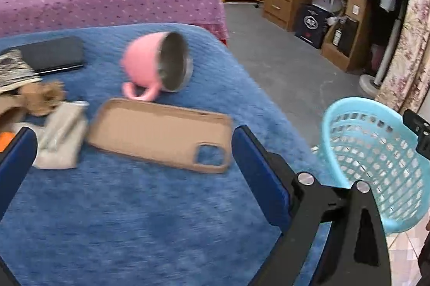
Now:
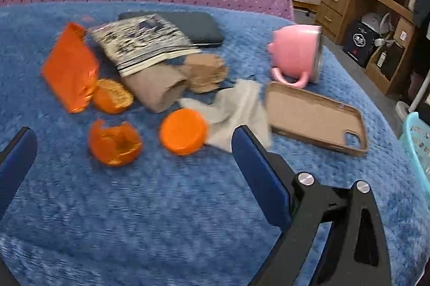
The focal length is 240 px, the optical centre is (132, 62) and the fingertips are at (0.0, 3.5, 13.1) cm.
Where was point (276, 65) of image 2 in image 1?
[129, 79]
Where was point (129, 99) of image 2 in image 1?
out of view
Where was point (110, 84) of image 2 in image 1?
out of view
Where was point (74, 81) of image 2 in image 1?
out of view
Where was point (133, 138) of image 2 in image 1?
out of view
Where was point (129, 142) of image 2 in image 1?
out of view
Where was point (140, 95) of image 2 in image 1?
out of view
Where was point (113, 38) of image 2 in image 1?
out of view
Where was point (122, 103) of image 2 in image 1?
out of view
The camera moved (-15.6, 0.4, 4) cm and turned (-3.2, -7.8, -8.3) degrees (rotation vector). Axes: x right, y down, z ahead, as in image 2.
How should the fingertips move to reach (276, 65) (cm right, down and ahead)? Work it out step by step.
In image 1: (129, 79)
Lens distortion: too large to triangulate
Depth ≈ 28.5 cm
Right of the camera ≈ 19.6 cm
Down from the camera ≈ 0.3 cm
From the fingertips = (right, down, depth) - fingertips = (19.6, 0.3, 28.5) - (0.0, 3.5, 13.1) = (19.6, -3.2, 15.4) cm
Would closing now pinch that exact spot? no
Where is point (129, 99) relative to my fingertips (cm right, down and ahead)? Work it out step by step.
In image 1: out of view, so can't triangulate
Depth ≈ 22.2 cm
Right of the camera = (x - centre x) * depth / focal length = (129 - 132) * 22.2 / 240 = -0.3 cm
Down from the camera = (y - centre y) * depth / focal length = (99 - 62) * 22.2 / 240 = 3.4 cm
From the fingertips = (right, down, depth) - fingertips = (-0.3, 3.4, 22.2) - (0.0, 3.5, 13.1) = (-0.3, -0.1, 9.1) cm
Would closing now pinch that exact spot? no
